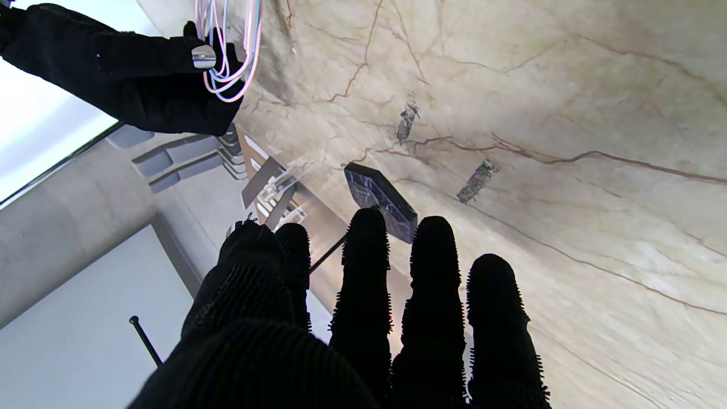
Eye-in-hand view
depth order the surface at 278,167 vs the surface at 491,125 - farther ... the surface at 278,167
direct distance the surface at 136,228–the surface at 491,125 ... 818 millimeters
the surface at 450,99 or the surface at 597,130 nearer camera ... the surface at 597,130
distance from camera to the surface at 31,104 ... 1186 millimeters
